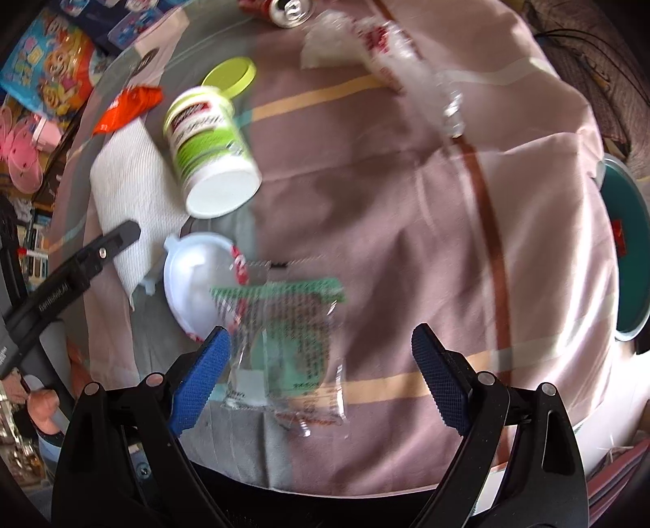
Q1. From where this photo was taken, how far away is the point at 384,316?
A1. 130 millimetres.

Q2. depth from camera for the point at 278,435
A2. 135 millimetres.

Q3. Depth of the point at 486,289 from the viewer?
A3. 115 millimetres.

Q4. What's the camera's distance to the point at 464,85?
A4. 126 millimetres.

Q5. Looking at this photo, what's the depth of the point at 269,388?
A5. 112 millimetres.

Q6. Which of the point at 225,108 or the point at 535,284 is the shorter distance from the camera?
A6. The point at 535,284.

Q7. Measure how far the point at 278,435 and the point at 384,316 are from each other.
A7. 106 millimetres.

